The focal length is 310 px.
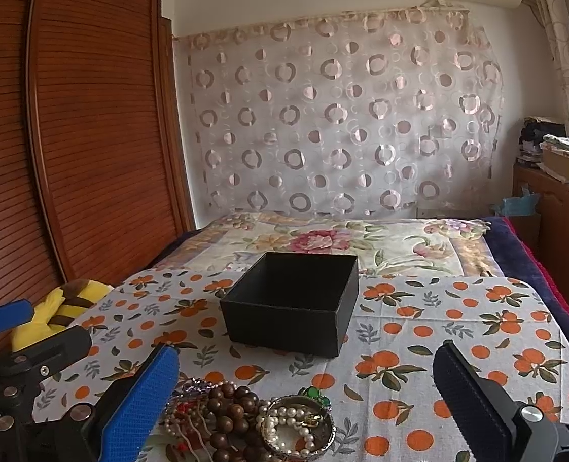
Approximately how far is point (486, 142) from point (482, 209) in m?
0.481

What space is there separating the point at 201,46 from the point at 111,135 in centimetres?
147.7

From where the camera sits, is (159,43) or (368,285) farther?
(159,43)

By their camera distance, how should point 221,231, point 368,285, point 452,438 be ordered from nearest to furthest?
point 452,438 → point 368,285 → point 221,231

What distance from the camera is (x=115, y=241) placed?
107.8cm

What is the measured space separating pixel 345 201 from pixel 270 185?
1.842 feet

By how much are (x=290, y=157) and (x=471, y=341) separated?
6.723 feet

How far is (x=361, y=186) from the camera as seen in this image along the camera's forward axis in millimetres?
2157

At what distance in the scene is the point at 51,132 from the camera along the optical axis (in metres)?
0.760

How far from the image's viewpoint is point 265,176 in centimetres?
231.1

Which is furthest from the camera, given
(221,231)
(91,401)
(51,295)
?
(221,231)

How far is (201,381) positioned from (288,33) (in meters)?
2.262

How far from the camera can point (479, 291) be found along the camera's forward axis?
358 mm

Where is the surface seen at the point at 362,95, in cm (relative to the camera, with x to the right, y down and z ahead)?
(51.3, -92.9, 193.6)

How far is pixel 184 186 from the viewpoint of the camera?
2400mm

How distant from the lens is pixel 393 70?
71.48 inches

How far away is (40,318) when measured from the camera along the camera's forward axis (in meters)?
0.487

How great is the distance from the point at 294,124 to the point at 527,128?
1.661 m

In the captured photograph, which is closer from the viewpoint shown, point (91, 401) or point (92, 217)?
point (91, 401)

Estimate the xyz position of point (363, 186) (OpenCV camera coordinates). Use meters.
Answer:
(0.553, -0.322, 2.151)

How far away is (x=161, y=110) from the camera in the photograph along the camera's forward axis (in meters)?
1.326

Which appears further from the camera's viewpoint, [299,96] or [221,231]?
[299,96]

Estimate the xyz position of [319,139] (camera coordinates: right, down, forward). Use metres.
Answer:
(0.236, -0.643, 2.120)
